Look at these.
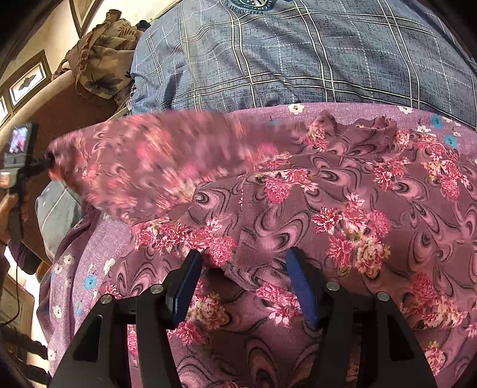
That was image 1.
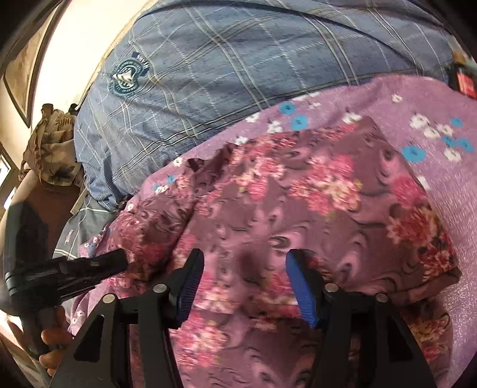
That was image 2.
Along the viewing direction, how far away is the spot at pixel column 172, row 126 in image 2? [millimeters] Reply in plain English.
Maybe 332 mm.
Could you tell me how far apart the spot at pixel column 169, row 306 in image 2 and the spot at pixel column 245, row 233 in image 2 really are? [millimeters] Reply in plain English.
Best guess: 92 mm.
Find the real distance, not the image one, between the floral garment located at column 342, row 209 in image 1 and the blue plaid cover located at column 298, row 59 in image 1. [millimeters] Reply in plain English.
Approximately 257 mm.
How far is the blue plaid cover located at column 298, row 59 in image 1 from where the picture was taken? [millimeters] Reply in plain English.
Roughly 216 mm.
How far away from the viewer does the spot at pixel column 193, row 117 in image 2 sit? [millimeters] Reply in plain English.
I'd estimate 309 mm.
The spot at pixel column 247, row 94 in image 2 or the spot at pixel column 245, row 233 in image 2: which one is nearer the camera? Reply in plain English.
Should be the spot at pixel column 245, row 233 in image 2.
